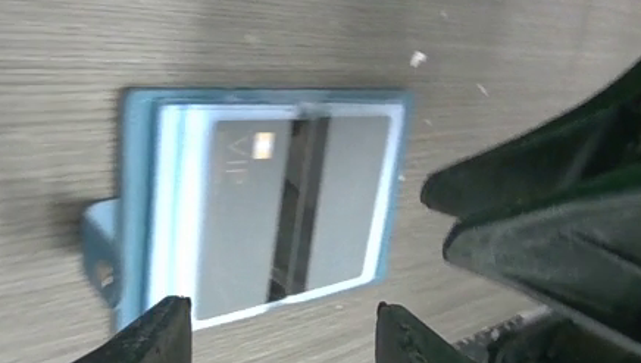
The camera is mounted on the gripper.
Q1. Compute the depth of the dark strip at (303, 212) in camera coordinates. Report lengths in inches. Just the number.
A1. 11.5

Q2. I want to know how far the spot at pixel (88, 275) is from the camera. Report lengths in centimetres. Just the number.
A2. 22.7

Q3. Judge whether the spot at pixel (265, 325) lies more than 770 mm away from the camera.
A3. no

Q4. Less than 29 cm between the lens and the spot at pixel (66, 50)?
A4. yes

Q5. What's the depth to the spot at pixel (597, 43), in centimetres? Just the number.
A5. 45.6

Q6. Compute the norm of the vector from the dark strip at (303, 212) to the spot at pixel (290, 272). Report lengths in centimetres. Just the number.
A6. 2.9

